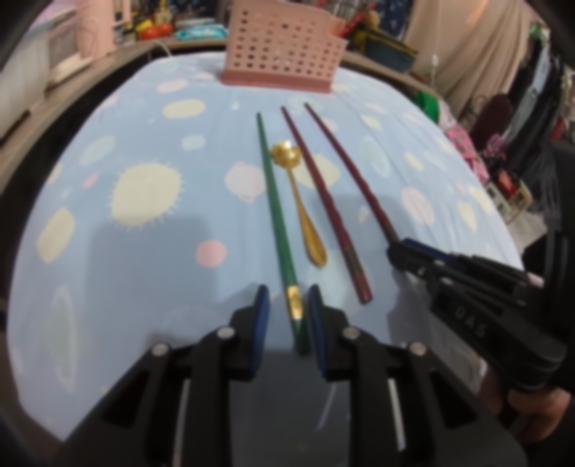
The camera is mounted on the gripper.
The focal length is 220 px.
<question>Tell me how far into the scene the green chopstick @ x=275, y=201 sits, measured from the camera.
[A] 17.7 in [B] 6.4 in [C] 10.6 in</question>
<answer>[B]</answer>
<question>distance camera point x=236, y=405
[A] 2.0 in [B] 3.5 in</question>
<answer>[B]</answer>
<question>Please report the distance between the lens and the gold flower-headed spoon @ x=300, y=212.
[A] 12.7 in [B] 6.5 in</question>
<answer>[B]</answer>
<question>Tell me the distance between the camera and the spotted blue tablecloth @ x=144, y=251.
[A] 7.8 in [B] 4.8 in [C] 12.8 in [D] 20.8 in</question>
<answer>[B]</answer>
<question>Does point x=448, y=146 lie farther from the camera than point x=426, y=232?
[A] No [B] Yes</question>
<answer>[B]</answer>
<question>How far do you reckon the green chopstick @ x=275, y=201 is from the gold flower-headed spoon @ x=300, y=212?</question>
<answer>0.8 in</answer>
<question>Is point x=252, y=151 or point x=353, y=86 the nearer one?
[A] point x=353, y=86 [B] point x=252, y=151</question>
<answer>[B]</answer>
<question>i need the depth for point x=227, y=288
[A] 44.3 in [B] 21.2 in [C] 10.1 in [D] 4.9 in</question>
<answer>[D]</answer>
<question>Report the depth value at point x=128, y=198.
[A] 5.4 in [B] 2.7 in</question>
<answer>[A]</answer>
